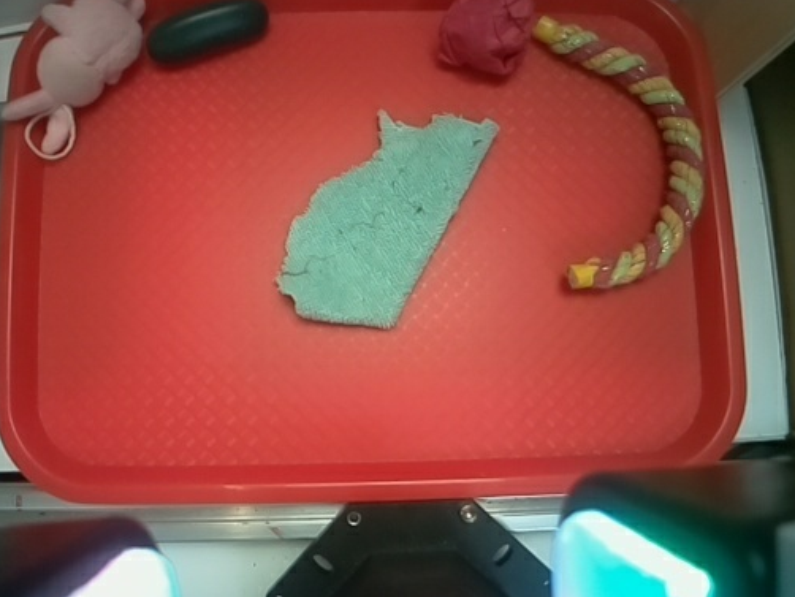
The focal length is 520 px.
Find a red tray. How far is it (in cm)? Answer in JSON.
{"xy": [368, 437], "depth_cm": 28.6}
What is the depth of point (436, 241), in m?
0.29
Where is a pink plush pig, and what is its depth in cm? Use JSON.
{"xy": [87, 41], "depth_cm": 27.3}
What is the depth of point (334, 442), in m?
0.29
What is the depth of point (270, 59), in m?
0.30
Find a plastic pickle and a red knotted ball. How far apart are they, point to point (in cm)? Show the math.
Plastic pickle: pixel (208, 29), depth ~ 28.7 cm
Red knotted ball: pixel (483, 29), depth ~ 27.3 cm
Difference in the image plane ~ 15.4 cm
Depth difference = 28.7 - 27.3 = 1.4 cm
Total distance = sqrt(difference in the image plane**2 + depth difference**2) = sqrt(15.4**2 + 1.4**2) = 15.5 cm
